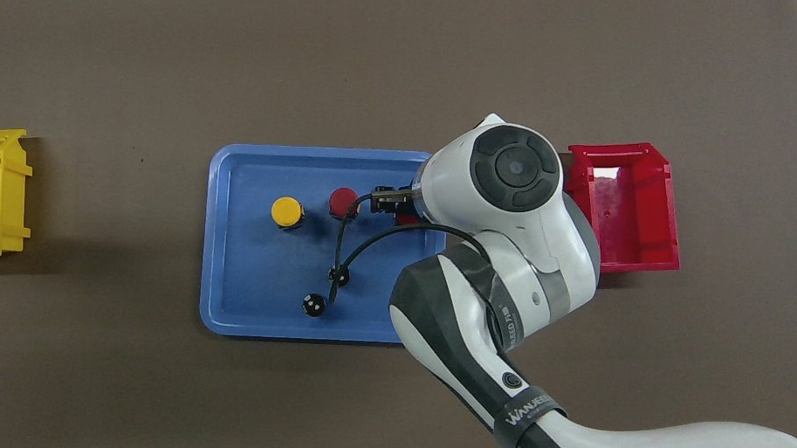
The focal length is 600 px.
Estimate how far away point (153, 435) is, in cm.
81.7
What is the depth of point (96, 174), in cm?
85.8
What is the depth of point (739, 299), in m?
0.844
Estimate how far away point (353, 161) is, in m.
0.839
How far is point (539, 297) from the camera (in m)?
0.470
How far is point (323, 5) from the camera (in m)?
0.892
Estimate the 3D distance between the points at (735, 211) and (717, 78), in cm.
19.9
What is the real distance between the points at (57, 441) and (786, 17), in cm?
121.2
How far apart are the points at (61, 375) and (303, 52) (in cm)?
56.8
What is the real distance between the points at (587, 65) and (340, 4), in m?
0.376
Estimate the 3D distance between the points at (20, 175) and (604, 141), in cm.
83.3
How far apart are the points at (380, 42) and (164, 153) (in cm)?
35.7
